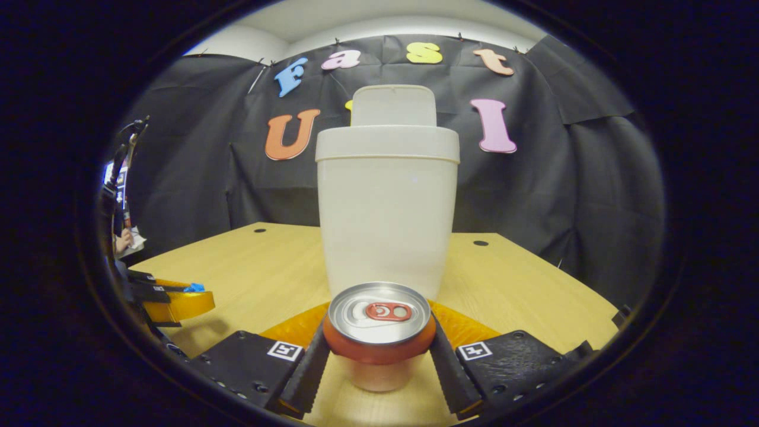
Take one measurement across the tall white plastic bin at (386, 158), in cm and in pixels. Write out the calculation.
Actual span ~ 17.8 cm
Edges: (318, 189), (455, 193)
Span in the image = sqrt((455 - 318)**2 + (193 - 189)**2) = 137 px
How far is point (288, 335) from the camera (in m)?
0.078
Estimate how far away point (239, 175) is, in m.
0.817
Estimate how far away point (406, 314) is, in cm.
9.7
